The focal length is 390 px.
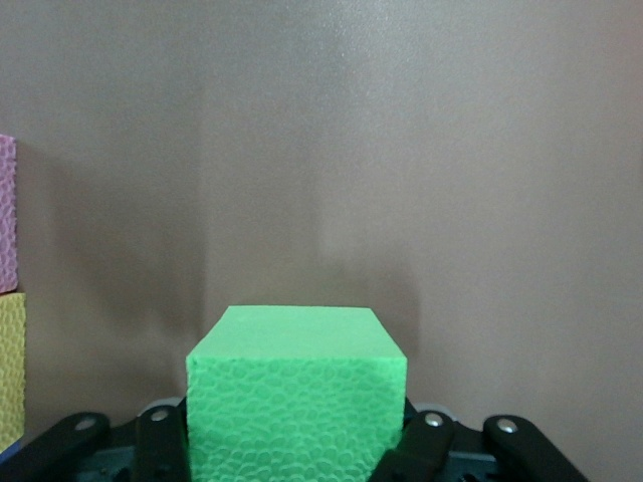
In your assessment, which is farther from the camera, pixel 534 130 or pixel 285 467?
pixel 534 130

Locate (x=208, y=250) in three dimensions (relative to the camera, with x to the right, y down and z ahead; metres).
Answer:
(-0.047, 0.002, 0.159)

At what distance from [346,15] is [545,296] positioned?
0.15 m

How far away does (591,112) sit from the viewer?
168 mm

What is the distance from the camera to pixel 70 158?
15.2 centimetres

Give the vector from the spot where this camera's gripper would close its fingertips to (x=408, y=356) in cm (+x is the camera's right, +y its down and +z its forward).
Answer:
(4.7, -1.4, 0.4)

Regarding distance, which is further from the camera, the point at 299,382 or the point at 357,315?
the point at 357,315

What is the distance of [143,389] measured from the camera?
16.1 centimetres

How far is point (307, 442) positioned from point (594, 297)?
147 mm

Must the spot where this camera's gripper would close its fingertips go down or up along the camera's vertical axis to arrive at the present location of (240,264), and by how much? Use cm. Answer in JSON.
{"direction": "up", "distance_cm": 5.4}

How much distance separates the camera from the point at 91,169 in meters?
0.15

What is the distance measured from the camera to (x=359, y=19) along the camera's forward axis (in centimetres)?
15.7

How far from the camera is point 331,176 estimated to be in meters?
0.16

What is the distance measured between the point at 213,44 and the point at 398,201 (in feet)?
0.32

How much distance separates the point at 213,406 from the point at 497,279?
0.13 meters

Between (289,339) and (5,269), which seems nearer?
(289,339)

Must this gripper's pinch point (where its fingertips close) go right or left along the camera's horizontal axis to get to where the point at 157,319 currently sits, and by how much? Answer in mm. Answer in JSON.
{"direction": "left", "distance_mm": 58}

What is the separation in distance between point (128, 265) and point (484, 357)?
0.16 m

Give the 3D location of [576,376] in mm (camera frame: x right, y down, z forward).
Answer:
(114, 59, 175)

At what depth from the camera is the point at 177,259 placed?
6.22 inches

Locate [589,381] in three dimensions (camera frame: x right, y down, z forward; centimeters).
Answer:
(12.0, 6.2, 17.6)

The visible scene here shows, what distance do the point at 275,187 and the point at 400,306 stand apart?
0.239ft

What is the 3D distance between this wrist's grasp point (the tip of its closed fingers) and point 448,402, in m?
0.07

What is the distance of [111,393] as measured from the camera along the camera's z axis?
160 millimetres

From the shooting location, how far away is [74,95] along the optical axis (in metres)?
0.15
